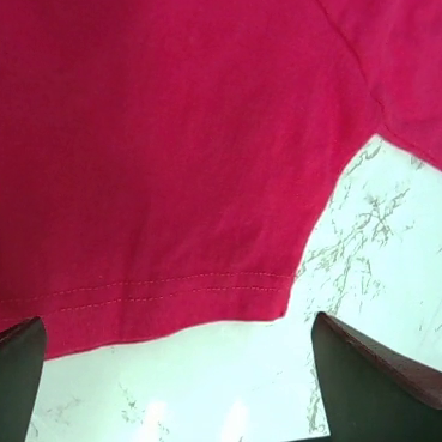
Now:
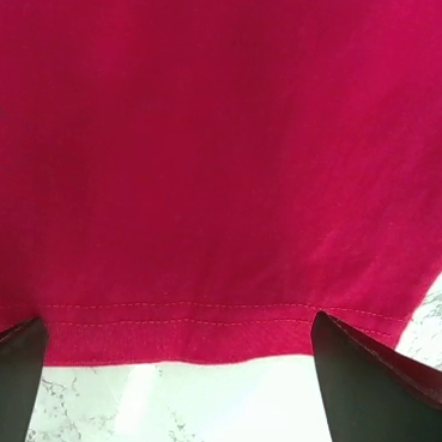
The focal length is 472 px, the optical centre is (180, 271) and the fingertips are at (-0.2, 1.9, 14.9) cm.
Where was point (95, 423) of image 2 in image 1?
[52, 415]
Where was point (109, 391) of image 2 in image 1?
[63, 376]
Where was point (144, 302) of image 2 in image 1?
[81, 287]
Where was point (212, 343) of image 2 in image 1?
[145, 319]
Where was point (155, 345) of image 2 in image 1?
[94, 329]
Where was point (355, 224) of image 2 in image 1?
[245, 198]
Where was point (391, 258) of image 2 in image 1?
[274, 224]
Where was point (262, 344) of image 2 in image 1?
[186, 314]
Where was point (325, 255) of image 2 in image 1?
[226, 227]
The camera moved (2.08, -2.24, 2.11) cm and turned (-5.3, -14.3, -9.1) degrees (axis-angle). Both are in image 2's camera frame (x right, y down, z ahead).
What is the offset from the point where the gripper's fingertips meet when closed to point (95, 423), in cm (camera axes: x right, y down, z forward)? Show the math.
Same point in image 1: (52, 415)
Lens distortion: small
Corrected for the turn = (52, 415) rotated by (5.3, 14.3, 9.1) degrees = (157, 352)
Shift in y = 352 - 423 = -71 px
Pixels from centre = 352 - 271 = 81 px
Depth = (focal length * move down - pixels from centre * move ahead) / shift = (472 * (-2.24) - 81 * 2.11) / (-71) = (-1057.28 - 170.91) / (-71) = -1228.19 / (-71) = 17.3 cm
Right of the camera = (x - centre x) * depth / focal length = (95 - 180) * 17.3 / 472 = -3.1 cm
Down from the camera = (y - centre y) * depth / focal length = (423 - 271) * 17.3 / 472 = 5.6 cm
Offset = (right, down, depth) - fingertips = (-3.1, 5.6, 17.3) - (-0.2, 1.9, 14.9) = (-2.9, 3.7, 2.4) cm
Between the fingers? no
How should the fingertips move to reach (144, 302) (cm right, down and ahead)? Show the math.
Same point in image 1: (81, 287)
Lens distortion: small
Corrected for the turn = (81, 287) rotated by (5.3, 14.3, 9.1) degrees = (202, 237)
Shift in y = 237 - 302 = -65 px
Pixels from centre = 237 - 271 = -34 px
Depth = (focal length * move down - pixels from centre * move ahead) / shift = (472 * (-2.24) - (-34) * 2.11) / (-65) = (-1057.28 - (-71.74)) / (-65) = -985.54 / (-65) = 15.2 cm
Right of the camera = (x - centre x) * depth / focal length = (144 - 180) * 15.2 / 472 = -1.2 cm
Down from the camera = (y - centre y) * depth / focal length = (302 - 271) * 15.2 / 472 = 1.0 cm
Offset = (right, down, depth) - fingertips = (-1.2, 1.0, 15.2) - (-0.2, 1.9, 14.9) = (-1.0, -0.9, 0.3) cm
Between the fingers? maybe
